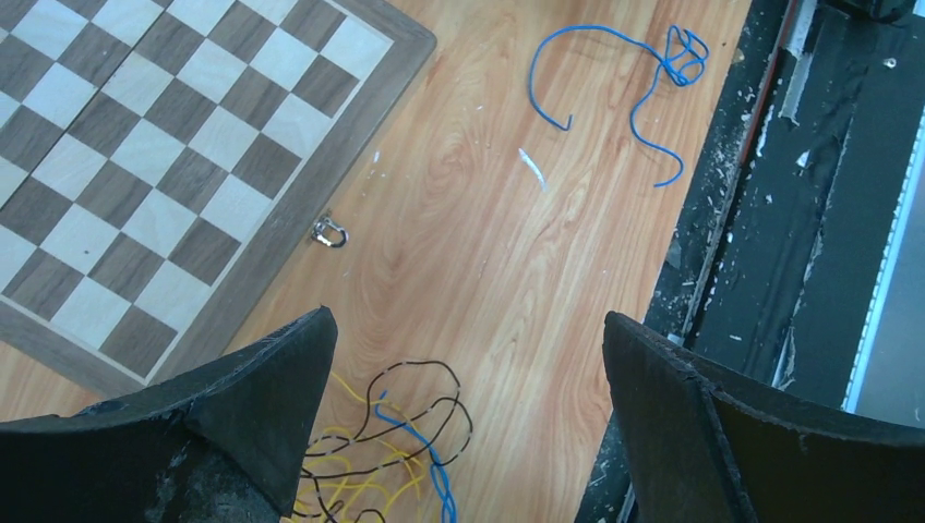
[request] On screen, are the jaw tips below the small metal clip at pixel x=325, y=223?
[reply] Yes.
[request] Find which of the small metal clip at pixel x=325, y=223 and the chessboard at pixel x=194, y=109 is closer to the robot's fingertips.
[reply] The small metal clip.
